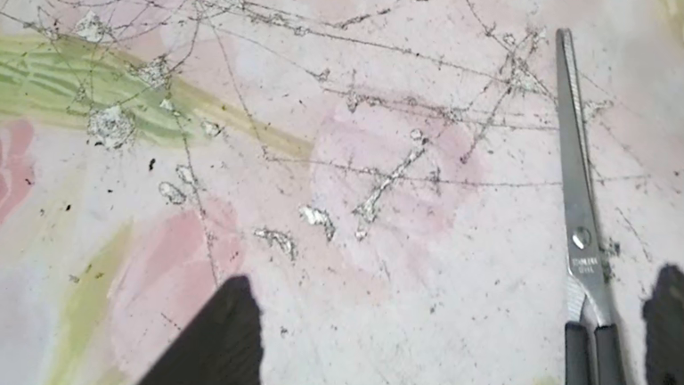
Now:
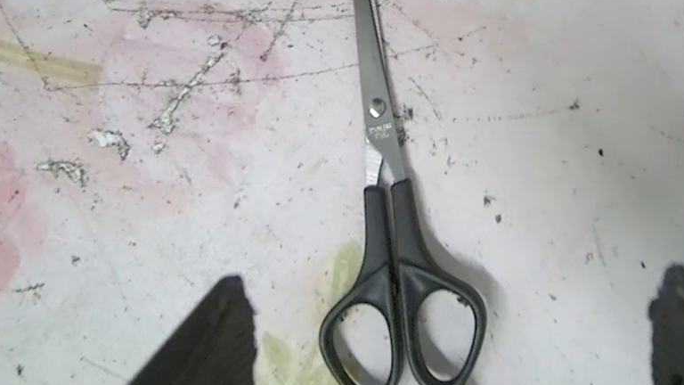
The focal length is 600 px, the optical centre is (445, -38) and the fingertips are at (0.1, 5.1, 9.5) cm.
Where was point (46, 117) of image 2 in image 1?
[264, 185]
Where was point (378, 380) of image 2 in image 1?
out of view
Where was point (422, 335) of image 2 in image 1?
out of view
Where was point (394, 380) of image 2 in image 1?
out of view
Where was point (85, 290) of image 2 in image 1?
[291, 363]
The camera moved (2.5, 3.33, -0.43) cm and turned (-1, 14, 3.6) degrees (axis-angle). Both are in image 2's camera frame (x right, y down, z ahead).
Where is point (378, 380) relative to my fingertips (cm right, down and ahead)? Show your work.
Match in image 1: out of view, so can't triangulate
Estimated depth ≈ 19.5 cm
Right of the camera ≈ -2.2 cm
Down from the camera ≈ 12.7 cm
From the fingertips = (right, down, depth) − fingertips = (-2.2, 12.7, 19.5) − (0.1, 5.1, 9.5) = (-2.3, 7.6, 10.0) cm
Between the fingers? no
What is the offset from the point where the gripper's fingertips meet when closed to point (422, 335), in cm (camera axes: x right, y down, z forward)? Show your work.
Match in image 1: out of view, so can't triangulate
Estimated depth ≈ 19.7 cm
Right of the camera ≈ -0.8 cm
Down from the camera ≈ 11.5 cm
From the fingertips = (right, down, depth) − fingertips = (-0.8, 11.5, 19.7) − (0.1, 5.1, 9.5) = (-0.9, 6.4, 10.2) cm
Between the fingers? no
